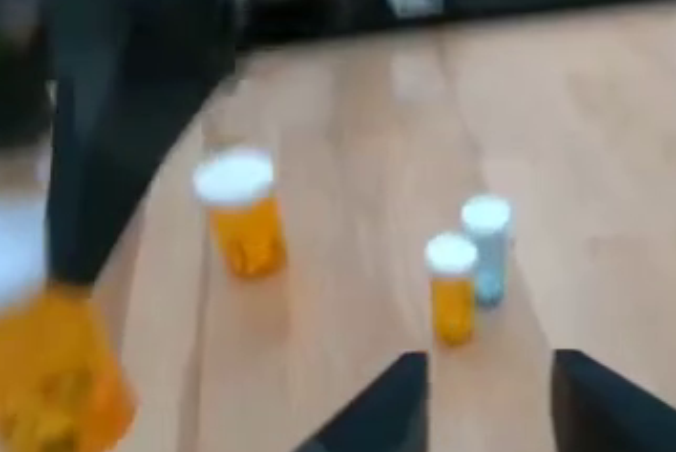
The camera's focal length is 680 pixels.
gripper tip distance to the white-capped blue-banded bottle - 0.25 m
